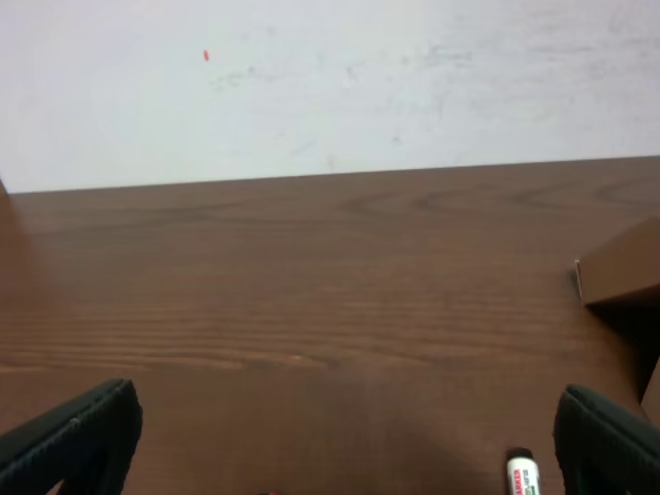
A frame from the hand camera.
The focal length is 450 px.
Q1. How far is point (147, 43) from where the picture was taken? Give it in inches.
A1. Its depth is about 21 in.

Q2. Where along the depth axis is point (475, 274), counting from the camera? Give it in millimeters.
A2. That's 400 mm.

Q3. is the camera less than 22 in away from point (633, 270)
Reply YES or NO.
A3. YES

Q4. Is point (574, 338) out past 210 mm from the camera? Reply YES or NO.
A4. YES

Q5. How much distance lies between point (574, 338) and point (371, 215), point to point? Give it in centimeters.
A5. I'd say 25 cm.

